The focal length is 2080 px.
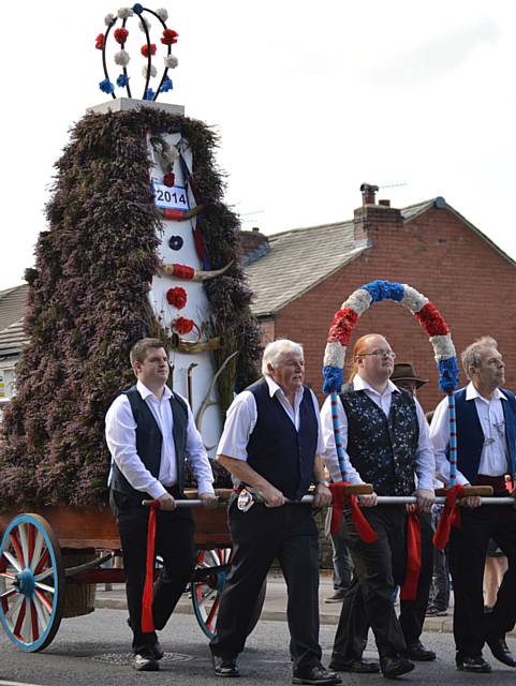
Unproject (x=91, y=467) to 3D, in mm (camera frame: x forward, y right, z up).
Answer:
(14272, -1139, -856)

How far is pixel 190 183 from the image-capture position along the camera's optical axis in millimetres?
15396

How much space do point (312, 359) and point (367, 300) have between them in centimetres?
2606

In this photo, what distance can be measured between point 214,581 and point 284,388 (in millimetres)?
2709

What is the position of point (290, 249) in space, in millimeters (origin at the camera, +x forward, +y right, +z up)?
(45247, 699, 2039)

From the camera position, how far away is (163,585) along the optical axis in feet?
43.5

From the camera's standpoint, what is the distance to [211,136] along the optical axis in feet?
51.0

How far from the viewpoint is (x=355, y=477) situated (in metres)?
12.3

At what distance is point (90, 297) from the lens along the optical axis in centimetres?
1471

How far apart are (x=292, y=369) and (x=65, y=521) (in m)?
2.99

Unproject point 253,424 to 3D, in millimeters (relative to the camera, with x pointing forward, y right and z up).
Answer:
(12195, -25, -480)

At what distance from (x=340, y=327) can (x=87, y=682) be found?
2.74m

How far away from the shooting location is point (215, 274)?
15.4 meters

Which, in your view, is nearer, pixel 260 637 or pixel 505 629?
pixel 505 629

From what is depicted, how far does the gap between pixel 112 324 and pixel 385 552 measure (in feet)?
10.3

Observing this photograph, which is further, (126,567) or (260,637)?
(260,637)

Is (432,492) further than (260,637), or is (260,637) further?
(260,637)

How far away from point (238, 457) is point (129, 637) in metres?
4.66

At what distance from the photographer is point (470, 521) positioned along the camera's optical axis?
12.8 m

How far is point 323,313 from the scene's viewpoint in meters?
40.0

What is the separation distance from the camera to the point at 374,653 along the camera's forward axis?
1408 cm
